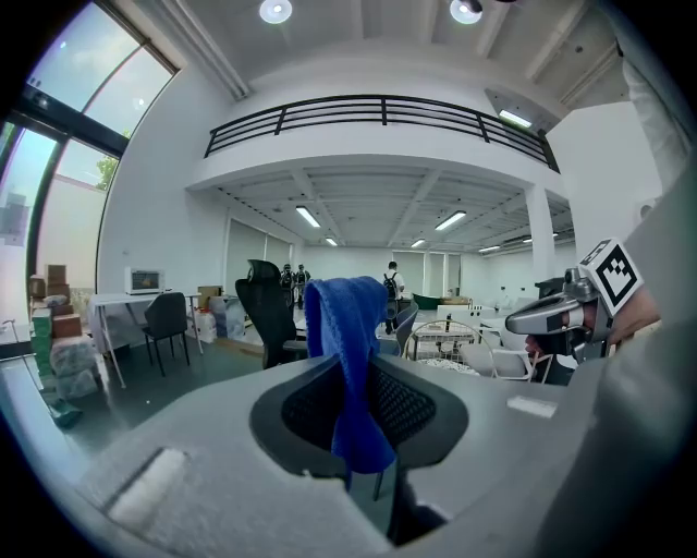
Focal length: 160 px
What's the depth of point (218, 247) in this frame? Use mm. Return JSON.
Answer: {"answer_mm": 2785}
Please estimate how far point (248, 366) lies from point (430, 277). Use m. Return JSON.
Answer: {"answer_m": 5.406}
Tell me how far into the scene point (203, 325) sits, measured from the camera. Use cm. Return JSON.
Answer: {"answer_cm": 189.7}
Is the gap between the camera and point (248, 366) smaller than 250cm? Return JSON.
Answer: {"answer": true}
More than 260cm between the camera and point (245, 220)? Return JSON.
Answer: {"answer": true}
